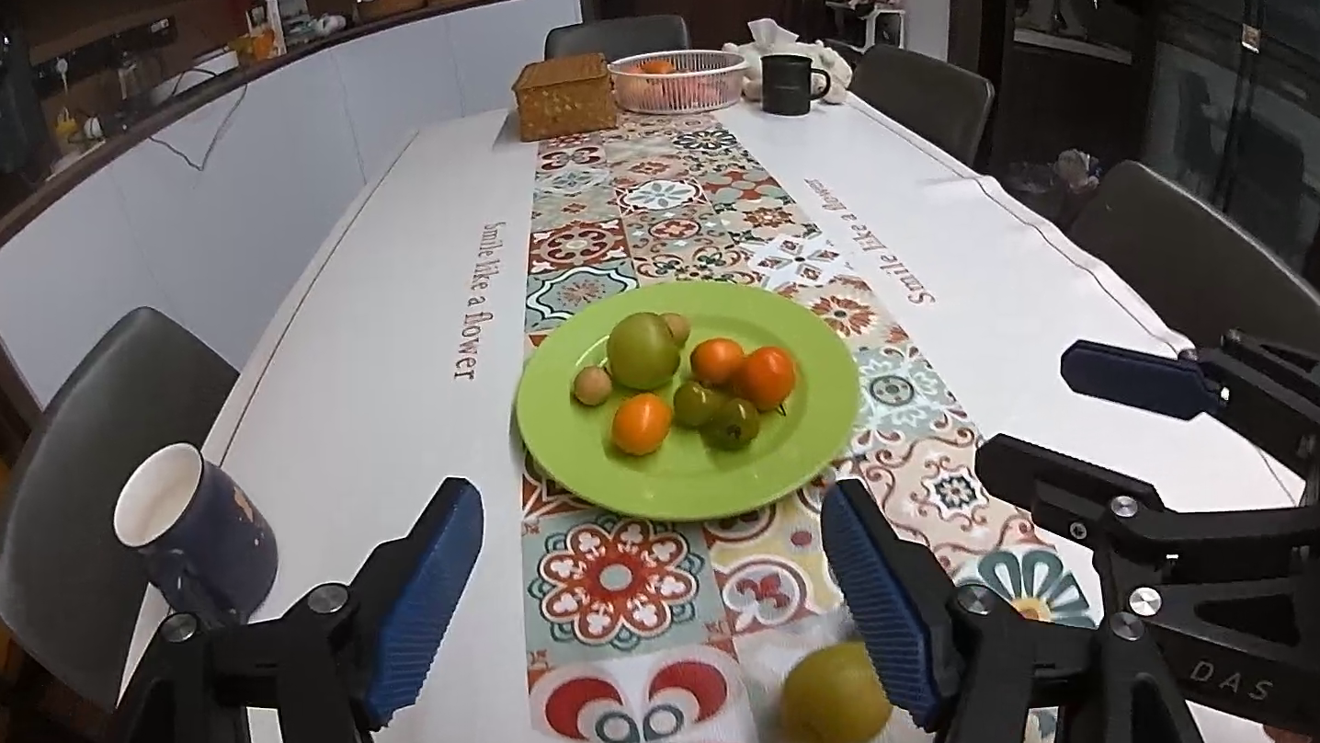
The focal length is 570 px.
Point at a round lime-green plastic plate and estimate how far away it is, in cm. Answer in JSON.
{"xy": [686, 480], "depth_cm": 30.4}
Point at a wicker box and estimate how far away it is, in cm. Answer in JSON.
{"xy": [558, 95], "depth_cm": 83.3}
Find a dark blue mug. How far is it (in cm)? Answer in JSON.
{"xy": [206, 547], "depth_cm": 21.9}
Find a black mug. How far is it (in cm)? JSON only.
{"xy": [783, 74], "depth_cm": 84.3}
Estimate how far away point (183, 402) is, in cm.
39.3
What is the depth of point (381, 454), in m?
0.354
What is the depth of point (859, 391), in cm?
33.3
